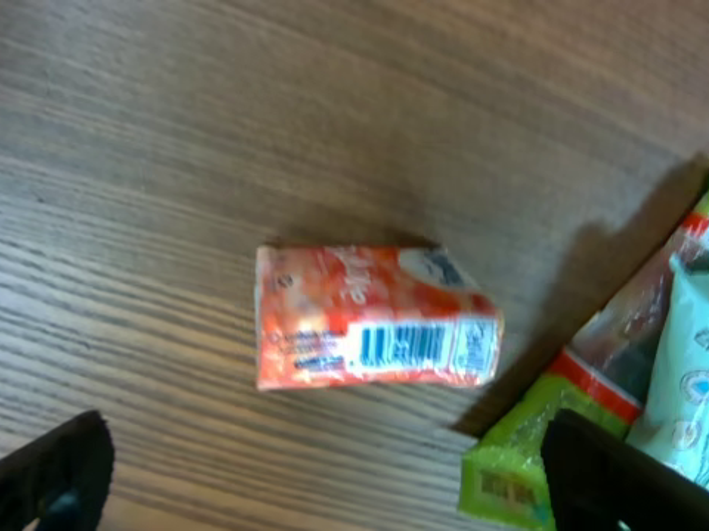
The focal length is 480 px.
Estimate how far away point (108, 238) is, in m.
0.17
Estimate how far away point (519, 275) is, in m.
0.20
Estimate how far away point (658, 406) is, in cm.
18.6
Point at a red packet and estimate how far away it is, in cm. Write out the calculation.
Position in the image: (377, 316)
Endpoints: (257, 317), (501, 317)
Span in pixels = 501 − 257 = 244 px
True span ≈ 6.8 cm
Depth = focal length × true span / span in pixels = 480 × 6.8 / 244 = 13.4 cm
